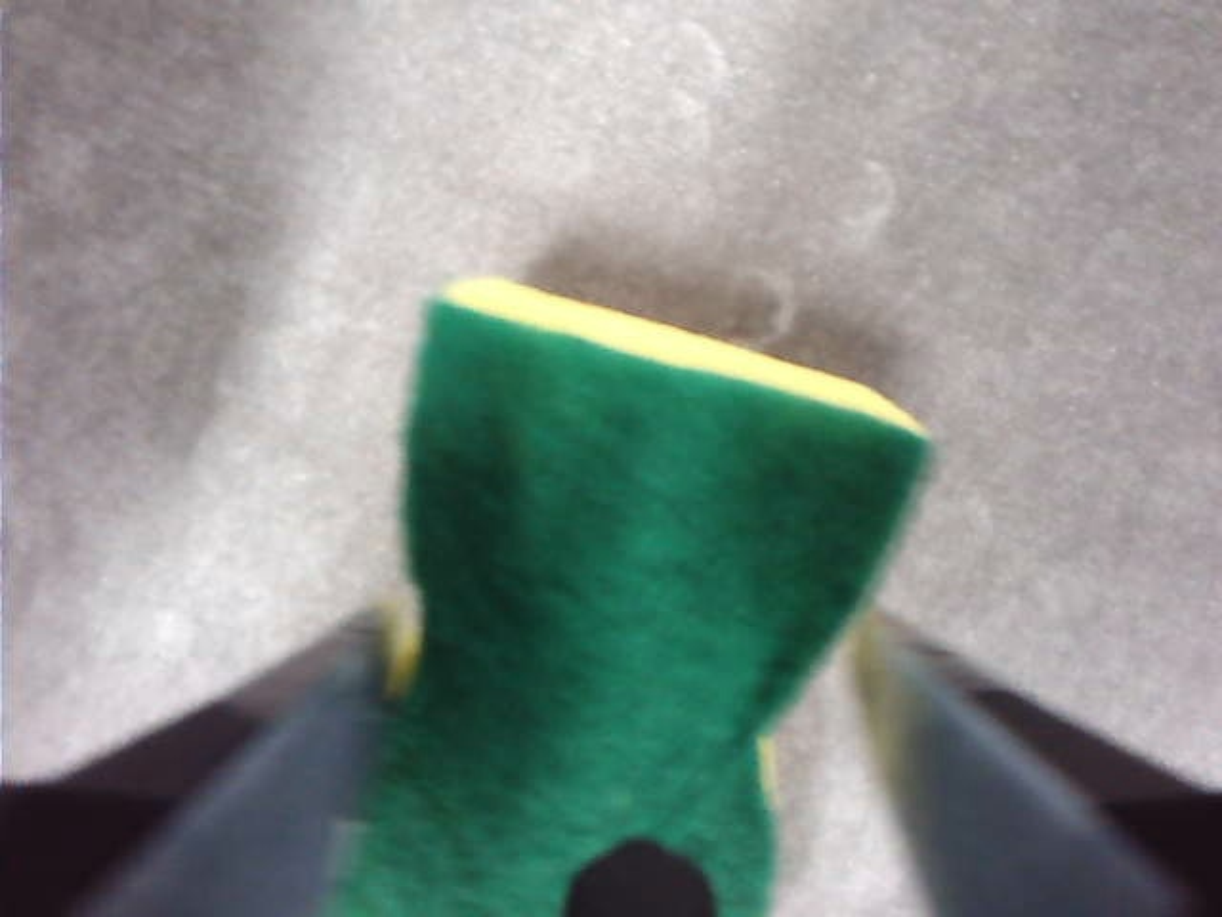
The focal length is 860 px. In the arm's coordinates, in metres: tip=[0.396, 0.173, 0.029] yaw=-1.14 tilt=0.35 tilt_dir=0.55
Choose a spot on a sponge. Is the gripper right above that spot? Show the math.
Sponge: at (655, 511)
Spot straight below the gripper: (625, 622)
Error right in the picture ≈ 0.005 m
Error up in the picture ≈ 0.020 m
Picture right, in the arm's axes = (cos(yaw), sin(yaw)) = (cos(-1.14), sin(-1.14)) = (0.418, -0.909)
Picture up, in the arm's axes = (-sin(yaw), cos(yaw)) = (0.909, 0.418)
Move = error right × picture right + error up × picture up = 0.005 × (0.418, -0.909) + 0.020 × (0.909, 0.418) = (0.020, 0.004) m
Target = tip + move = (0.396, 0.173) + (0.020, 0.004) = (0.416, 0.177) m
Length of the move = √(0.020² + 0.004²) = 0.02040 m
Lined up (within 0.02 m)? 0.02040 ≥ 0.02, so no
